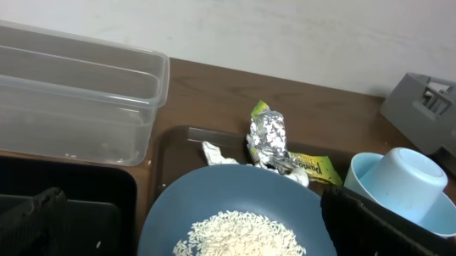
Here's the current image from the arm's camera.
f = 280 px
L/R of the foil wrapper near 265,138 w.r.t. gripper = right
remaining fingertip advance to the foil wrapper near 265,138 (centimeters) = 23.7
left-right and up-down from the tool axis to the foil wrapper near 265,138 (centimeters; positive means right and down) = (+9.5, +12.9)
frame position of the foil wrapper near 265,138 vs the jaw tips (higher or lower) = higher
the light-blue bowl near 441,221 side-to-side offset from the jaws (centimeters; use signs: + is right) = +27.7
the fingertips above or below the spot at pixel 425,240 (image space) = above
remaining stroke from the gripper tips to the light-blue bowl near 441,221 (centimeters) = 14.7
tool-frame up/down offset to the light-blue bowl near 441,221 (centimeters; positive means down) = +18.1
